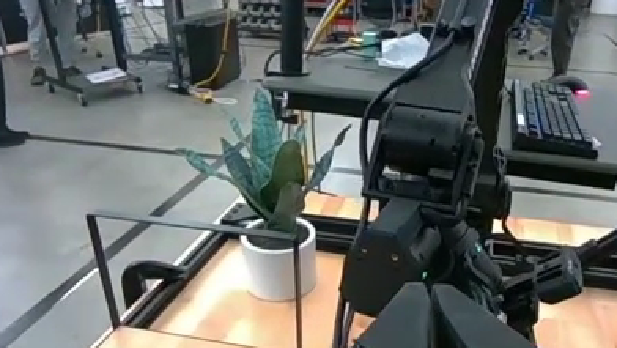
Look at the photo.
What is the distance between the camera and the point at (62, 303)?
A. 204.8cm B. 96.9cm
A.
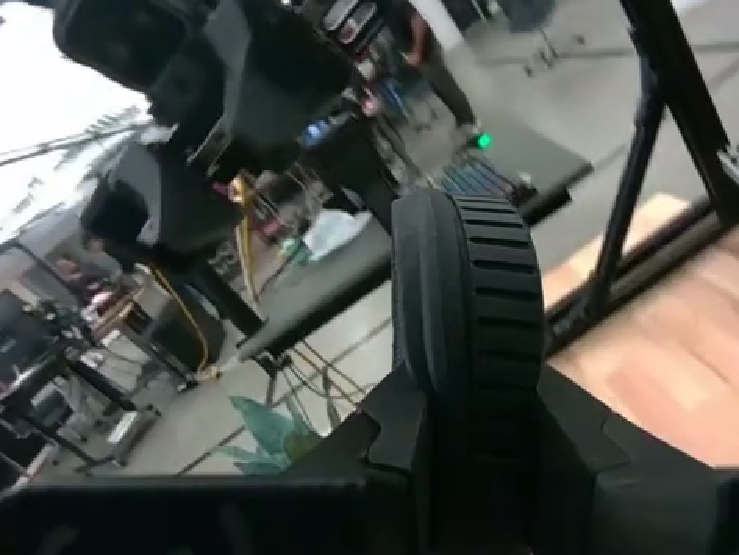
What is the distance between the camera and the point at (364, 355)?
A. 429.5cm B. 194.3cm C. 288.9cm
C.
